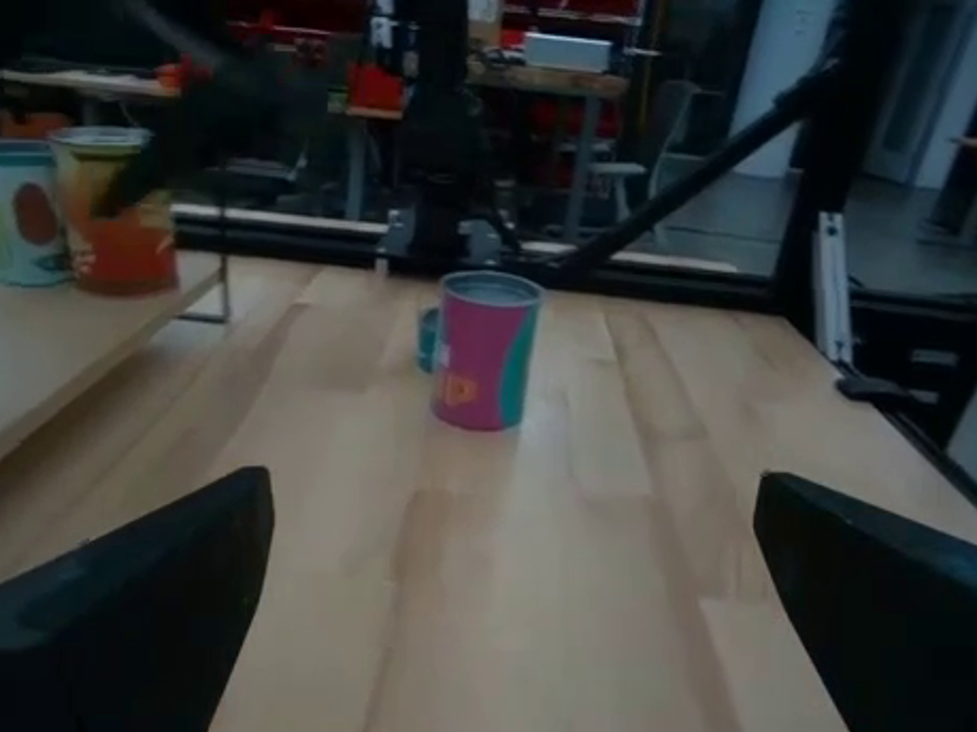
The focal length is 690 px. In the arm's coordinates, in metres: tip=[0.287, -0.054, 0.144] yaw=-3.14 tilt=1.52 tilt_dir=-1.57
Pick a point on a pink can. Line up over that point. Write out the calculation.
Pink can: pixel (482, 350)
Spot straight below the gripper: below the image
Offset right in the image ≈ 0.005 m
Offset up in the image ≈ 0.289 m
Image right, in the arm's axes = (cos(yaw), sin(yaw)) = (cos(-3.14), sin(-3.14)) = (-1.000, -0.002)
Image up, in the arm's axes = (-sin(yaw), cos(yaw)) = (0.002, -1.000)
Move = offset right × image right + offset up × image up = 0.005 × (-1.000, -0.002) + 0.289 × (0.002, -1.000) = (-0.004, -0.289) m
Goal = tip + move = (0.287, -0.054) + (-0.004, -0.289) = (0.283, -0.343) m
Distance to move = √((-0.004)² + (-0.289)²) = 0.289 m
Lined up already (within 0.02 m)? 0.289 ≥ 0.02, so no
